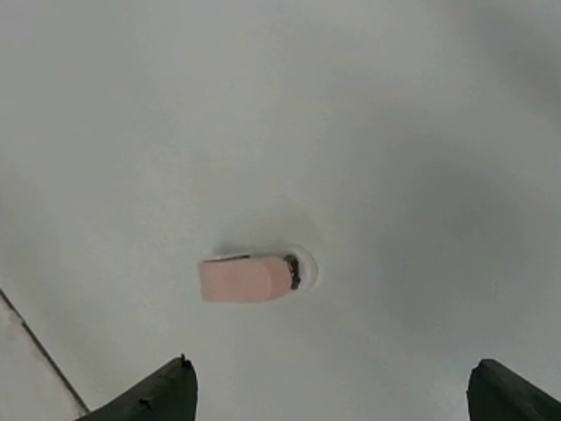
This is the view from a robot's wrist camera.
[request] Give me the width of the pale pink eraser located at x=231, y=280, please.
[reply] Best guess: 2.3 centimeters.
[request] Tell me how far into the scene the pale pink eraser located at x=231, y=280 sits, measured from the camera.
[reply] That's 32.4 centimeters.
